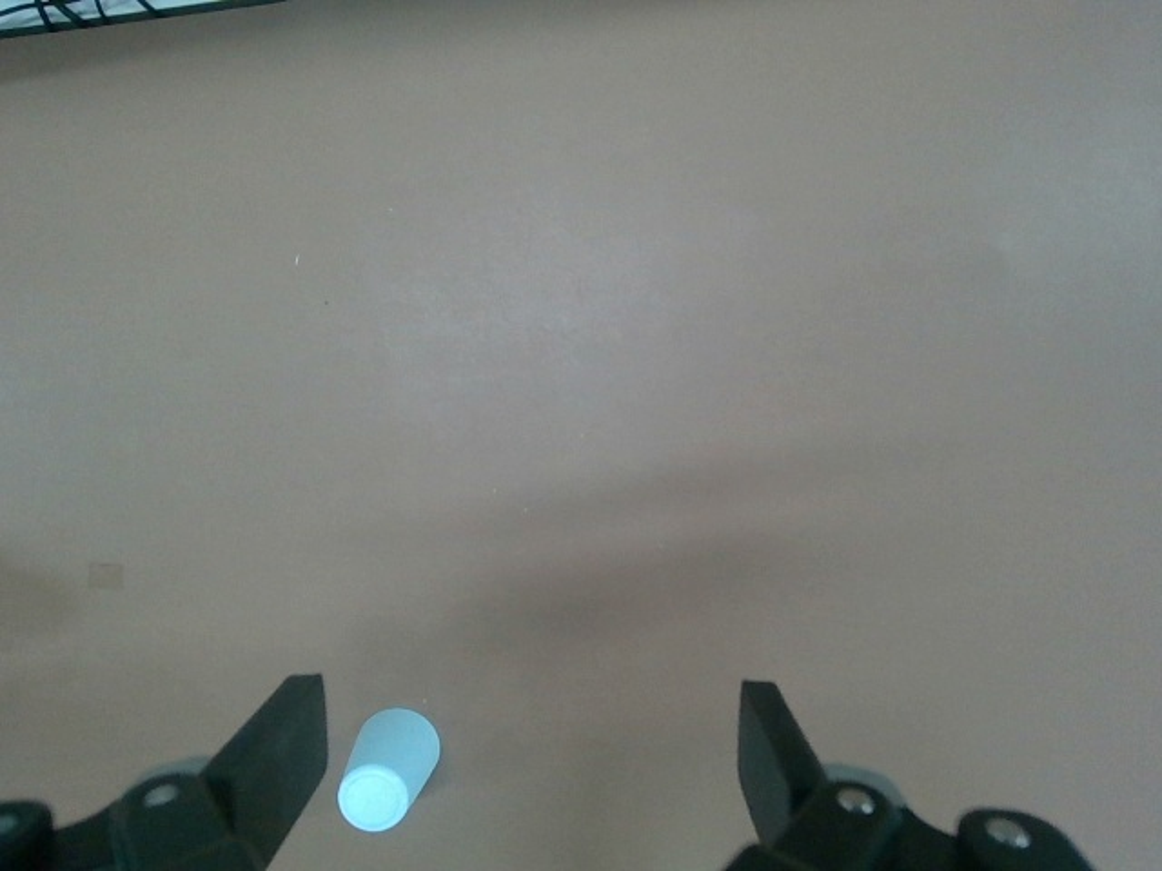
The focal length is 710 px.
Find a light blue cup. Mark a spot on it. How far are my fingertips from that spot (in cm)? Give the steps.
Where the fingertips would meet: pixel (539, 694), depth ≈ 16.4 cm
Light blue cup: pixel (393, 761), depth ≈ 56.3 cm
Ahead = object depth - fingertip depth = 56.3 - 16.4 = 39.9 cm
Right of the fingertips ≈ -14.4 cm
Down from the fingertips ≈ 20.1 cm
Total distance = √(ahead² + right² + down²) = √(39.9² + (-14.4)² + 20.1²) = 46.9 cm
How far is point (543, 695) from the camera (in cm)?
63.8
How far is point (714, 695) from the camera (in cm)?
64.1
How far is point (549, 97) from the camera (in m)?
0.59
